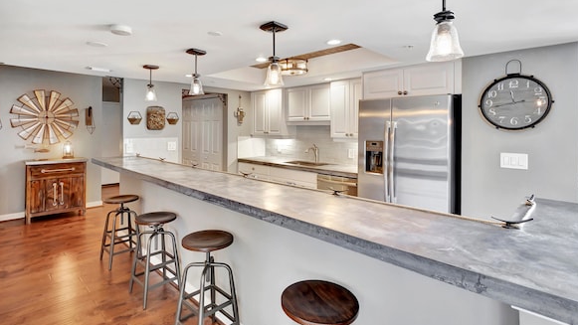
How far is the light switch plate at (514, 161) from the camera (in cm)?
294.3
